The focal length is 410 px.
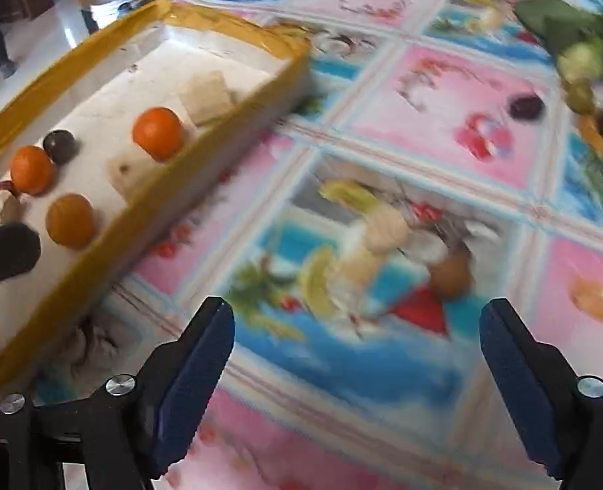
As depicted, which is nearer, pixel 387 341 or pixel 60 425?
pixel 60 425

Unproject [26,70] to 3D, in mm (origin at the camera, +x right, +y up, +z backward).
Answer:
(-1835, 1034, -2046)

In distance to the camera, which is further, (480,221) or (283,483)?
(480,221)

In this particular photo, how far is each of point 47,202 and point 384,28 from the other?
0.321 meters

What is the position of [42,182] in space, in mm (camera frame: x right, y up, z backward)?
(-190, 38, -253)

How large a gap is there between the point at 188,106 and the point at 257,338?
0.161 metres

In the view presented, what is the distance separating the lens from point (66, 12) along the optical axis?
253.5 centimetres

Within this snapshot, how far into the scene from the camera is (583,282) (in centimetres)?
17.9

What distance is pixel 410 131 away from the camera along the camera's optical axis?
25.2 cm

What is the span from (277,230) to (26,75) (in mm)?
2703

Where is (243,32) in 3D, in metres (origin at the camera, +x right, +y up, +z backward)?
(-0.049, 0.162, -0.285)

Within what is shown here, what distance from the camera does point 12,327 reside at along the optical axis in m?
0.203

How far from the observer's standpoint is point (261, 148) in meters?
0.258

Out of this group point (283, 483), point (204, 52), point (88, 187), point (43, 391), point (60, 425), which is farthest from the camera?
point (204, 52)

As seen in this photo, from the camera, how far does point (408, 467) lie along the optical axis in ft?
0.493

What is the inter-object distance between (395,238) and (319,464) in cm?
11.3

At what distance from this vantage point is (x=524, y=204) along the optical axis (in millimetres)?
211

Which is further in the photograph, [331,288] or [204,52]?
[204,52]

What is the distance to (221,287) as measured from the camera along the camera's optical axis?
20.8cm

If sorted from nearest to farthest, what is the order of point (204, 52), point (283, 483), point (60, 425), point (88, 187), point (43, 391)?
point (60, 425) → point (283, 483) → point (43, 391) → point (88, 187) → point (204, 52)

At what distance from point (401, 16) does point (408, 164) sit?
0.677ft

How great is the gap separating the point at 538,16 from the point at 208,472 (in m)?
0.428

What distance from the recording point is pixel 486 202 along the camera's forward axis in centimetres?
21.5
